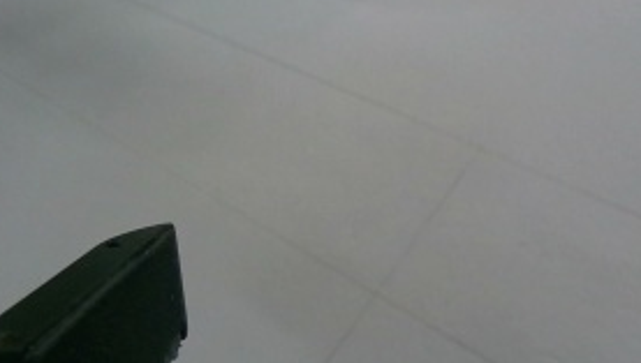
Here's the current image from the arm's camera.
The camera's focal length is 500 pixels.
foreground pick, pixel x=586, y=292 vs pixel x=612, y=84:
pixel x=586, y=292
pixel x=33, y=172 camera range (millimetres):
290
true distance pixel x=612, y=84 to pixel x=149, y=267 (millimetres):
259
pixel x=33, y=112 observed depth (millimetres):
319
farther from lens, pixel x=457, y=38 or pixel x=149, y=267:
pixel x=457, y=38
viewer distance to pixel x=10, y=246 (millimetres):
262
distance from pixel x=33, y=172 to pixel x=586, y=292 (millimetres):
283
